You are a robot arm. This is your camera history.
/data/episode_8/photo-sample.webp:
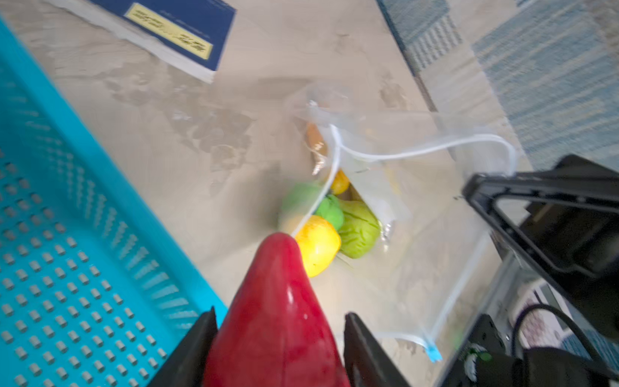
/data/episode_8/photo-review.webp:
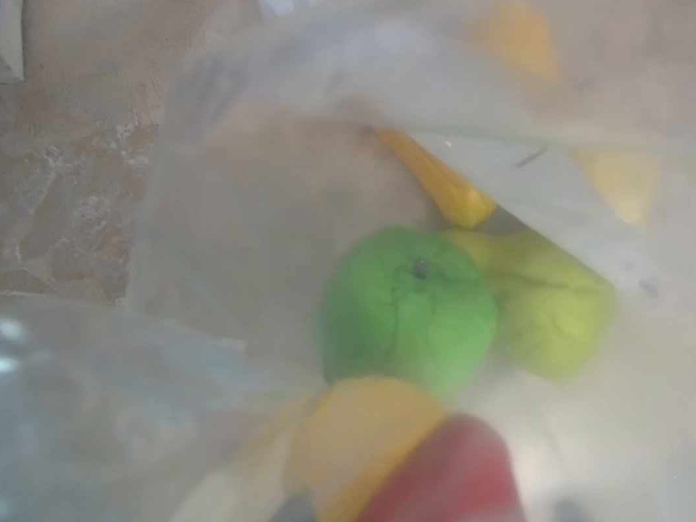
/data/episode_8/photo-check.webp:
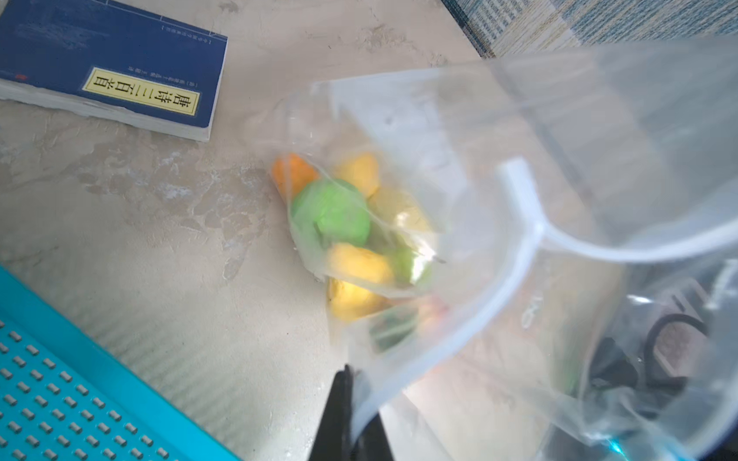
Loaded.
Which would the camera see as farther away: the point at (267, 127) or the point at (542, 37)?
The point at (542, 37).

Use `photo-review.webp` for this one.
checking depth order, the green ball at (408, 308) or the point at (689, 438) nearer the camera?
The green ball at (408, 308).

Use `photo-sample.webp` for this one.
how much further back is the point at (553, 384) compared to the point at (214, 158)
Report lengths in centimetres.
6.3 cm.

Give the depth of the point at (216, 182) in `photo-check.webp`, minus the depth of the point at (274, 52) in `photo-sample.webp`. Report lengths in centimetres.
-8.8 cm.

